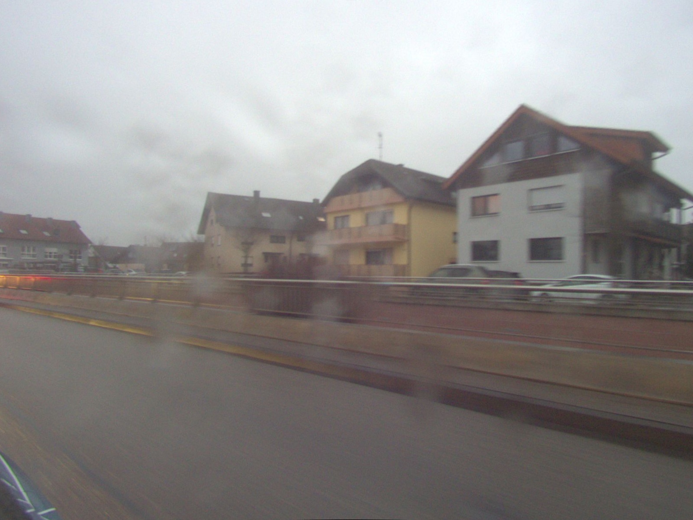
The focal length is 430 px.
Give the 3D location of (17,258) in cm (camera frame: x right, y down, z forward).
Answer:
(-5573, -24, 7435)

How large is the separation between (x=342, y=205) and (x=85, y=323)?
989 inches

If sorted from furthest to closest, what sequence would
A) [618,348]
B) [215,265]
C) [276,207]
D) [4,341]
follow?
[276,207] → [215,265] → [618,348] → [4,341]

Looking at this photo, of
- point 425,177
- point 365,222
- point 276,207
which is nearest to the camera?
point 365,222

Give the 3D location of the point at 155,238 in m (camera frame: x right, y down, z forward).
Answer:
(-15.24, -1.63, 34.82)

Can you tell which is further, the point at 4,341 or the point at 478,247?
the point at 478,247

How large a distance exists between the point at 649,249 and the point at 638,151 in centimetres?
610

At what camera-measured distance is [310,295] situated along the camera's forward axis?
8.75 m

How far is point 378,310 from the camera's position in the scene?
6.54m

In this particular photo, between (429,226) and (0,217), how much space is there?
78826 mm

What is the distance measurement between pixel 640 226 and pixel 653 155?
667 inches

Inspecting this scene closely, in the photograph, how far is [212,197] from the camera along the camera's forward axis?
56258mm

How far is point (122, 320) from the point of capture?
448 inches

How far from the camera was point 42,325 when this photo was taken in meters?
11.6

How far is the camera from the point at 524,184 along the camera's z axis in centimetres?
2424

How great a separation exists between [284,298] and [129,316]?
18.6 ft

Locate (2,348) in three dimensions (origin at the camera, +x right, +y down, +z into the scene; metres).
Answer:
(-6.39, 1.59, 8.15)

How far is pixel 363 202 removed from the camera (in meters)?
33.3

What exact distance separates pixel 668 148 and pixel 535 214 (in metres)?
10.1

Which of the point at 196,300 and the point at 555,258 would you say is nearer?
the point at 196,300

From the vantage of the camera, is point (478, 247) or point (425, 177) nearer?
point (478, 247)

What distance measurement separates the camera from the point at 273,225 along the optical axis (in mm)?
55194

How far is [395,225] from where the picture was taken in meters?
29.7
